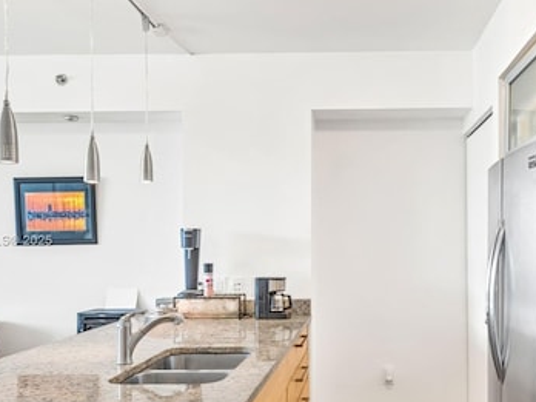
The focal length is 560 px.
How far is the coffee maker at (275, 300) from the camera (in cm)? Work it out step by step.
Opposite edges: (273, 276), (273, 318)
Real span: about 24.8 cm
Apparent span = 318 - 276 = 42 px
Depth = focal length * real span / apparent span = 560 * 24.8 / 42 = 330.7 cm
